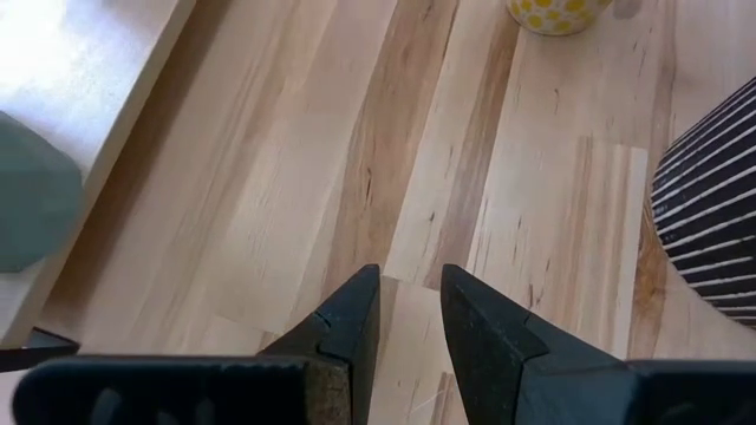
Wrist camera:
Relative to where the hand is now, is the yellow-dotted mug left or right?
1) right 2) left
1
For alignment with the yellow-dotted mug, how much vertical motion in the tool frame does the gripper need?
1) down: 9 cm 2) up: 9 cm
2
